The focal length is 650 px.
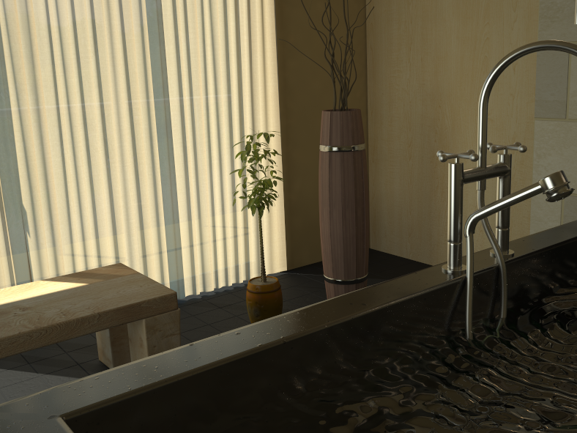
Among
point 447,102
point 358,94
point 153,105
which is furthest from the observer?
point 358,94

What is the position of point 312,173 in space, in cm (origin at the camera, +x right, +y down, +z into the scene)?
(14, -26, 387)

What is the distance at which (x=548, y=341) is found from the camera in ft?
4.10

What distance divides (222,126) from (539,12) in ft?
5.30

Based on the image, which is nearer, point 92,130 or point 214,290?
point 92,130

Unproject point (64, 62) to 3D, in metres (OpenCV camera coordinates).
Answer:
(-0.99, -0.68, 2.89)

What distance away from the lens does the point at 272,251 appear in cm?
374

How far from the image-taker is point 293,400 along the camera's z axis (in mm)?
1073

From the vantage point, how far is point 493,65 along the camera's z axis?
3258 millimetres

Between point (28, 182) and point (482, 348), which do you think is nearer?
point (482, 348)

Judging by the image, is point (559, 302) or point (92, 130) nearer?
point (559, 302)

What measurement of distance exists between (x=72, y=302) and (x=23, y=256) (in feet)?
2.45

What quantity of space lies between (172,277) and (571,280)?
2.25 m

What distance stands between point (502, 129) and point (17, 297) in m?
2.38

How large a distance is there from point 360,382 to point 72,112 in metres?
2.24

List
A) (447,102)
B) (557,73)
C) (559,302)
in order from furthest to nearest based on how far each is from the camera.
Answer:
(447,102) > (557,73) > (559,302)

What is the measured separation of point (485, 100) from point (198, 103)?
2.19 meters

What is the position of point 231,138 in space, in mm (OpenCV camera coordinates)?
(-304, -416, 3458)

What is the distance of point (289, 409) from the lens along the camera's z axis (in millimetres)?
1055

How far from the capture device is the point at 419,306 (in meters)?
1.23

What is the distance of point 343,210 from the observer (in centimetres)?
302

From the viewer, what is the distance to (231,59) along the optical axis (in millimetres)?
3375

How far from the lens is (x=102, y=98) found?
301cm
